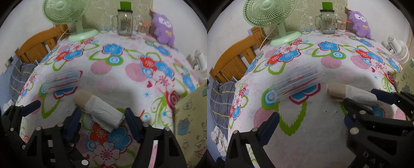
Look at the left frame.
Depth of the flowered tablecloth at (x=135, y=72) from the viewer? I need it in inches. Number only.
6.8
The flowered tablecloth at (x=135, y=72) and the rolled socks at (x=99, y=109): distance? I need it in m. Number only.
0.123
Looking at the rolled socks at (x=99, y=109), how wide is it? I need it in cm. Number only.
3.1
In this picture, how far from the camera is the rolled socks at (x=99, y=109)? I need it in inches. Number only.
4.6
